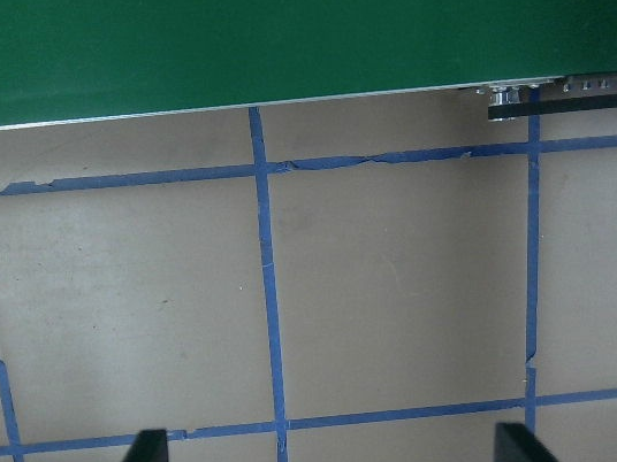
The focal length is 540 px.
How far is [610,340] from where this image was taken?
512 millimetres

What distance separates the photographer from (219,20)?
36.7 centimetres

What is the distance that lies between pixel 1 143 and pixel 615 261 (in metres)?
0.548

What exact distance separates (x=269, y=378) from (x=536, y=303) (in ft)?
0.837

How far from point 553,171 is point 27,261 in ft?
1.529

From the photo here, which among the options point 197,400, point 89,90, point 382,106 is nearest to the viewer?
point 89,90

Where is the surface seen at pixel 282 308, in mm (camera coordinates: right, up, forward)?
(-23, -70, 480)

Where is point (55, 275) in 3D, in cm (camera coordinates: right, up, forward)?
(-22.0, -3.9, 45.9)

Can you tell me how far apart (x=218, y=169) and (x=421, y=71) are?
183 mm

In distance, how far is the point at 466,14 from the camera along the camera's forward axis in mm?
379

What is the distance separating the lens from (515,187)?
0.480m

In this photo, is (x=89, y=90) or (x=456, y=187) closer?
(x=89, y=90)

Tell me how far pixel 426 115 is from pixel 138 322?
0.310 metres

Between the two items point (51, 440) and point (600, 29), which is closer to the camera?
point (600, 29)

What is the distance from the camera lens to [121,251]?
460mm

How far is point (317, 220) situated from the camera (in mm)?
470

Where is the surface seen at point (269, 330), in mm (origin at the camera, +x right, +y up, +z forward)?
(-35, -90, 483)

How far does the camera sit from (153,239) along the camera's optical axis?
461mm

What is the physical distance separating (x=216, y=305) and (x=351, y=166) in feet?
0.561

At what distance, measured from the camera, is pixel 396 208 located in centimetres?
47.4

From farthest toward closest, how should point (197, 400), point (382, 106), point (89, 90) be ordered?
point (197, 400)
point (382, 106)
point (89, 90)

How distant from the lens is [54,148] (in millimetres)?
441
